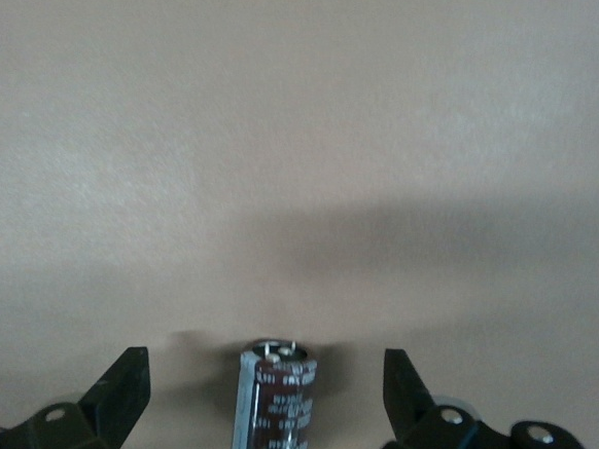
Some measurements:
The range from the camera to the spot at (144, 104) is 6.4 inches.
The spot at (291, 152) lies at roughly 6.6 inches from the camera.
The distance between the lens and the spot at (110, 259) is 6.5 inches.
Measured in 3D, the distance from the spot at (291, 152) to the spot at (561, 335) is 5.5 inches.
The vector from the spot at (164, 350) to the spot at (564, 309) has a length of 6.8 inches.
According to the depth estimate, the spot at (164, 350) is 6.6 inches from the camera.
